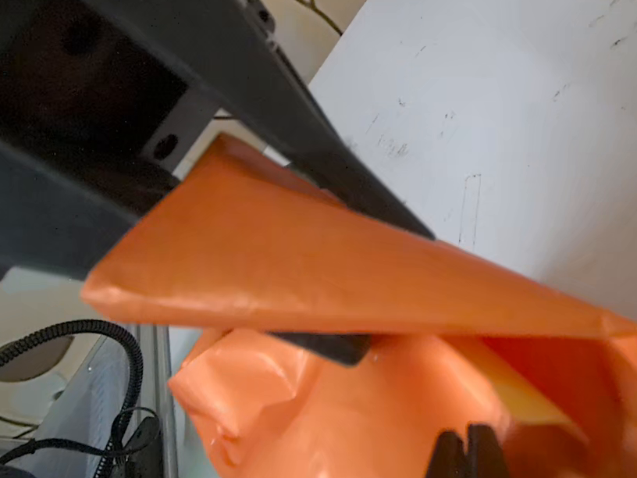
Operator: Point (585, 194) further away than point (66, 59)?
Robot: yes
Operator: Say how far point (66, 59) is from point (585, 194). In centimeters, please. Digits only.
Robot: 22.1
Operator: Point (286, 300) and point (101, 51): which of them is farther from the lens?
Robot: point (101, 51)
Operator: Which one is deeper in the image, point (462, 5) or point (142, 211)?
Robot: point (462, 5)
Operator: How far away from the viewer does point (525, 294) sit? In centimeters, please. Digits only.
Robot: 7.9
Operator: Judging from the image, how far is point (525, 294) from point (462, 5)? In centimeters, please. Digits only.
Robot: 35.9
